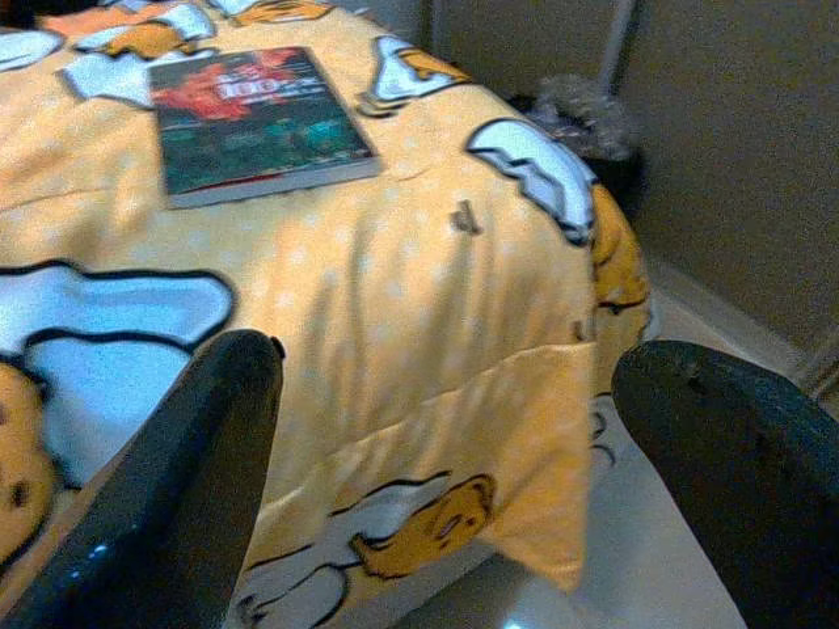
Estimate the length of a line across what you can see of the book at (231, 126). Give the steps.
True span: about 13.5 cm
Edge pixels: (161, 138), (344, 108)
Span in pixels = sqrt((344 - 161)^2 + (138 - 108)^2) = 185 px
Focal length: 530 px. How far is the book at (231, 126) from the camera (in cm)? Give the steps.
Distance = focal length * true span / span in pixels = 530 * 13.5 / 185 = 38.7 cm
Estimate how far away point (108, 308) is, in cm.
28.0
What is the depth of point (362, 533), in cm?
40.2
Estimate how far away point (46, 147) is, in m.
0.356
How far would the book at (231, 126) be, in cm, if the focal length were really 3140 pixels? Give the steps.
Distance = focal length * true span / span in pixels = 3140 * 13.5 / 185 = 229.1 cm
